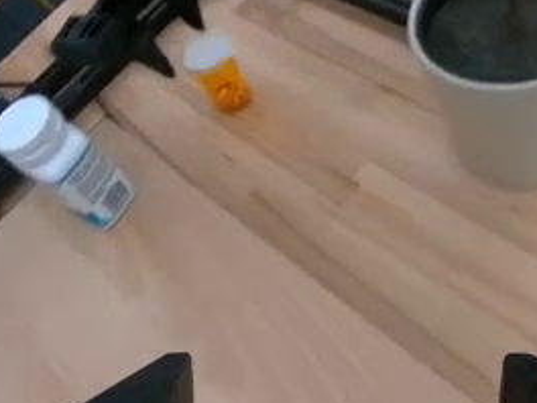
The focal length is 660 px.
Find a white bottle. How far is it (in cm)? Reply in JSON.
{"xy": [45, 147], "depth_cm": 37.1}
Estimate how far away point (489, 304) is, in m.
0.48
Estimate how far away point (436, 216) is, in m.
0.52
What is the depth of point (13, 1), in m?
1.47
